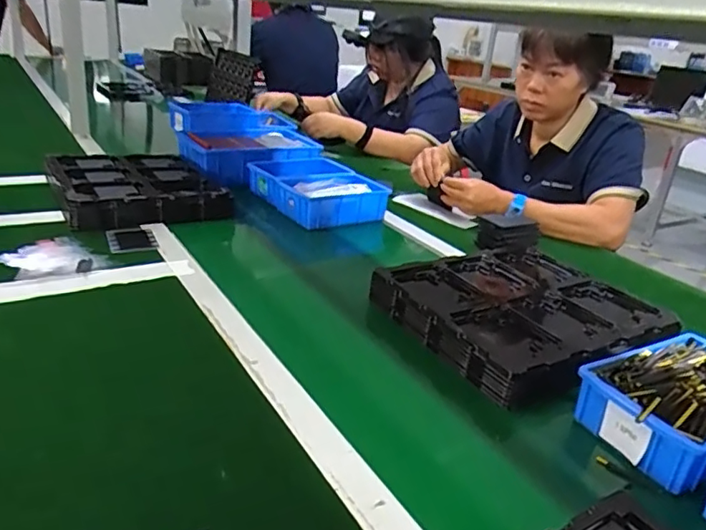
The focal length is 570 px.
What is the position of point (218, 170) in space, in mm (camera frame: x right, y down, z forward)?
(-270, -191, 1148)

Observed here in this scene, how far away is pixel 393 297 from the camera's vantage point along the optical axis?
775 millimetres

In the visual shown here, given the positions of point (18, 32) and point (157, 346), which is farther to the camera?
point (18, 32)

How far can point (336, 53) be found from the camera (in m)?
2.227

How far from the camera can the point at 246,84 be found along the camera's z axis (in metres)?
1.492

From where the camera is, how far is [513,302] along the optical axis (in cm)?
77.2

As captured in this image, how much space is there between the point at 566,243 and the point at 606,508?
0.790 m

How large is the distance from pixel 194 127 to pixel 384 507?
100.0cm

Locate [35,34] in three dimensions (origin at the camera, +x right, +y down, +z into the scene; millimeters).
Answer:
(-1346, -976, 2422)

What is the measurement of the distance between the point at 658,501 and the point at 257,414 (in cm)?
37.8

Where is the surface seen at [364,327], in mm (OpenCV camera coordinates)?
(16, 92, 843)

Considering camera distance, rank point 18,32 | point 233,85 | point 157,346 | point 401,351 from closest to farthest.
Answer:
point 157,346 → point 401,351 → point 233,85 → point 18,32

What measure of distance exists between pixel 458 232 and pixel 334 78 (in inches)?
54.16

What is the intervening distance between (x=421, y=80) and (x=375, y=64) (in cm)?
16.1

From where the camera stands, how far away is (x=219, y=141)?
1.158 m

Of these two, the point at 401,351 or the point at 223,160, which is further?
the point at 223,160

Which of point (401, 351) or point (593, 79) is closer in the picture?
point (401, 351)

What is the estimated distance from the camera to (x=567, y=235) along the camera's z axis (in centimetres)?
114.3

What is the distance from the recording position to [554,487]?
0.598 meters

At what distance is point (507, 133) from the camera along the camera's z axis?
55.74 inches

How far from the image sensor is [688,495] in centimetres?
52.6

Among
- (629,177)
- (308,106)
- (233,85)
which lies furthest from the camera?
(308,106)

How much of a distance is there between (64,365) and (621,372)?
591mm
